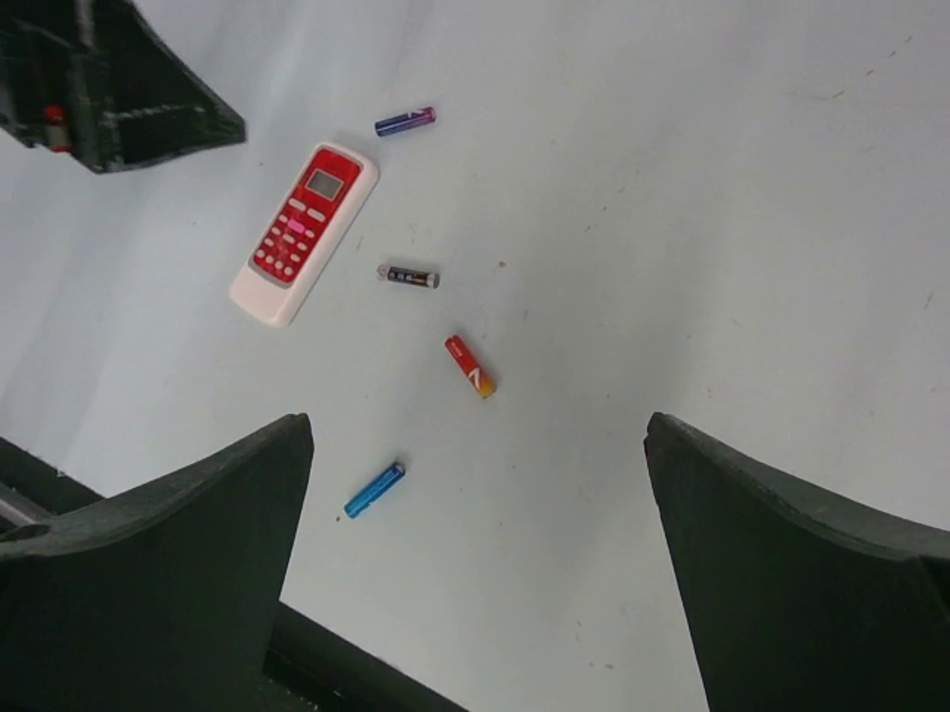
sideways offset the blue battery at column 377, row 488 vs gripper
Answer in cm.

6.1 to the left

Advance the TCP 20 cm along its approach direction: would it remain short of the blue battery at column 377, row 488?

No

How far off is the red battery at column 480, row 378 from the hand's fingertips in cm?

19.4

